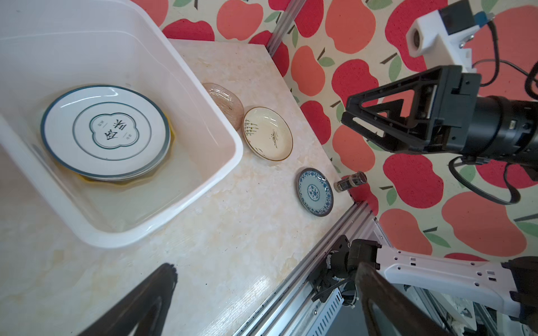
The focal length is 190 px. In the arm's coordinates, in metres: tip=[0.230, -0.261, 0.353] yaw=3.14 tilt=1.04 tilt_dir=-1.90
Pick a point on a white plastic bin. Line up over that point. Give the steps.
White plastic bin: at (229, 162)
Where the gripper would land: (179, 273)
Offset right in the picture ~ 0.028 m
Offset up in the picture ~ 0.145 m
Picture right, in the arm's axes = (cos(yaw), sin(yaw)) = (cos(3.14), sin(3.14)) = (-1.000, 0.002)
Picture up, in the arm's axes = (-sin(yaw), cos(yaw)) = (-0.002, -1.000)
Move = offset right * picture right + offset up * picture up = 0.028 * (-1.000, 0.002) + 0.145 * (-0.002, -1.000) = (-0.028, -0.145) m
Goal = tip + move = (0.230, -0.261) + (-0.028, -0.145) = (0.202, -0.406) m
Distance to move = sqrt((-0.028)**2 + (-0.145)**2) = 0.148 m
Lined up before the move (within 0.02 m)? 0.148 >= 0.02, so no
